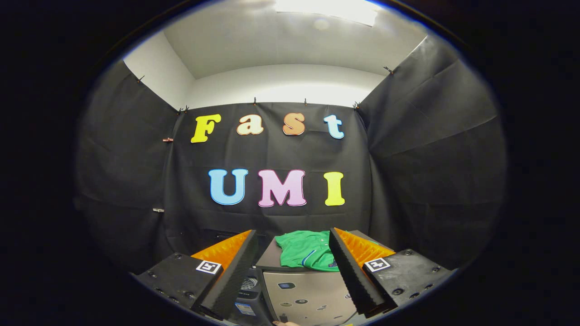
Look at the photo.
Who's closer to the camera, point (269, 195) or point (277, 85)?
Point (269, 195)
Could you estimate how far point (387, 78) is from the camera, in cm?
80.6 centimeters
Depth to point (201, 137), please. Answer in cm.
118.4 centimeters
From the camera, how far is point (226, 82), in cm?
167.2 centimeters
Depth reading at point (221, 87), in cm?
163.2 centimeters
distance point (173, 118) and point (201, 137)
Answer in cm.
56.8 centimeters
